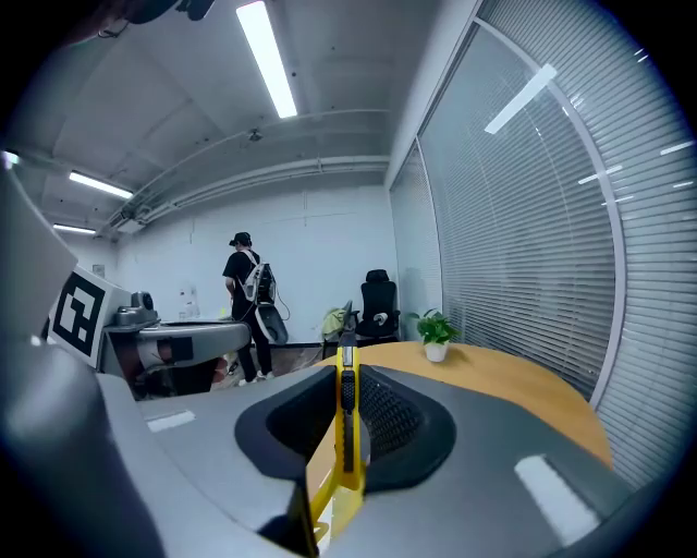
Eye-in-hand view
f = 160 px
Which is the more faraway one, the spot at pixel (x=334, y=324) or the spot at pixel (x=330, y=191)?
The spot at pixel (x=330, y=191).
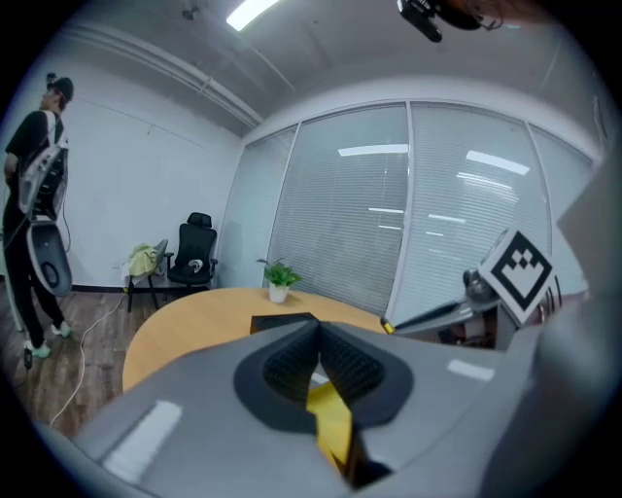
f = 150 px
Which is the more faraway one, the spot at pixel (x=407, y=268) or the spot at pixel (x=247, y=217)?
The spot at pixel (x=247, y=217).
